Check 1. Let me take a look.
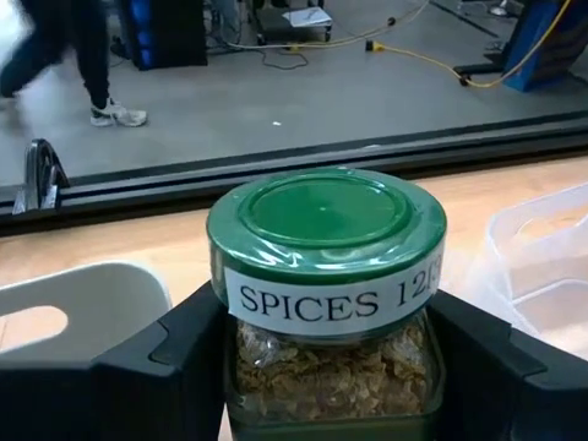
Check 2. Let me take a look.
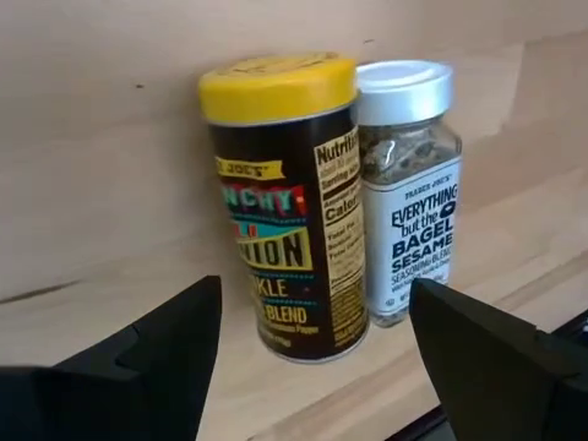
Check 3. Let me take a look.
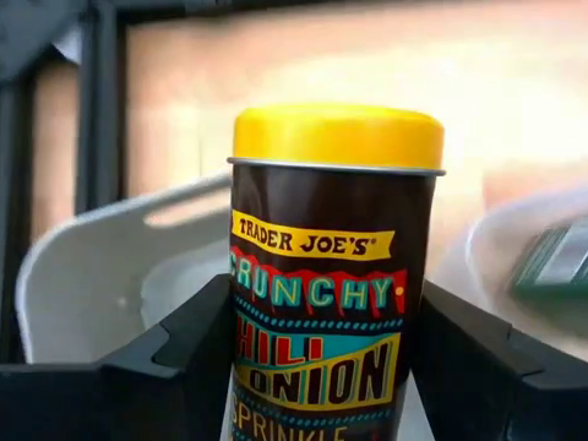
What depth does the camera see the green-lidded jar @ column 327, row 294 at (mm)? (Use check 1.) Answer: 66 mm
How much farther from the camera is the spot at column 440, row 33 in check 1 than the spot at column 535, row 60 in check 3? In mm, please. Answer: 3214 mm
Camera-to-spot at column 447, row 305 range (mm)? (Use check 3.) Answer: 85 mm
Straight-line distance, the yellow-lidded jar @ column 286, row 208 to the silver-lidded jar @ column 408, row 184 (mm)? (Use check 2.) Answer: 53 mm
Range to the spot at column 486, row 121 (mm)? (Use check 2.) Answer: 234 mm
